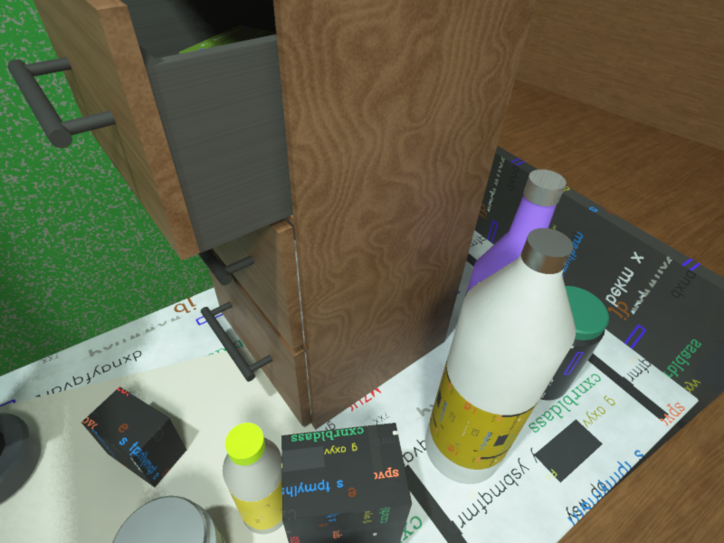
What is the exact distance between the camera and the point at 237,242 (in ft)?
1.372

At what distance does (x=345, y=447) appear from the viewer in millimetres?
364

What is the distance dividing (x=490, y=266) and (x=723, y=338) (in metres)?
0.315

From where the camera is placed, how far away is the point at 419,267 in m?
0.460

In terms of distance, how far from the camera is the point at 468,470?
0.470m

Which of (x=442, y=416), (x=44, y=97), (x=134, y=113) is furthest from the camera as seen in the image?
(x=442, y=416)

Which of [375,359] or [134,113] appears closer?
[134,113]

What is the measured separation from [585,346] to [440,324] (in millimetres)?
170

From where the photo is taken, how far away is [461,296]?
2.270 feet

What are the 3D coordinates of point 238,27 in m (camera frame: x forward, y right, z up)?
(0.394, -0.107, 0.211)

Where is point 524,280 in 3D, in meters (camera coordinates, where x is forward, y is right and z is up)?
(0.318, 0.114, -0.006)

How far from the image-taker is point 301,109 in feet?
0.863

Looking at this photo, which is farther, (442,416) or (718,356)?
(718,356)

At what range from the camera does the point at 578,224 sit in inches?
24.61

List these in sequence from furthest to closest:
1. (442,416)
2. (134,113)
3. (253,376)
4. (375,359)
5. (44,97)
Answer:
(375,359) → (253,376) → (442,416) → (44,97) → (134,113)

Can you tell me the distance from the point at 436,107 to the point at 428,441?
1.162 feet

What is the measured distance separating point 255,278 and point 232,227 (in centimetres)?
13.0

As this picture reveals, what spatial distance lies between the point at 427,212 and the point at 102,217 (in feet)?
2.331

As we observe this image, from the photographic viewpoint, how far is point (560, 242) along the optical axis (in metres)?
0.308

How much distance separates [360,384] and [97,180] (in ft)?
2.037

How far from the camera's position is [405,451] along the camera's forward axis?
1.702 feet

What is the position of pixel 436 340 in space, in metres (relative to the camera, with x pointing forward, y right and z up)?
(0.608, 0.100, -0.093)

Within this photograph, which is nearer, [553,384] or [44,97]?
[44,97]
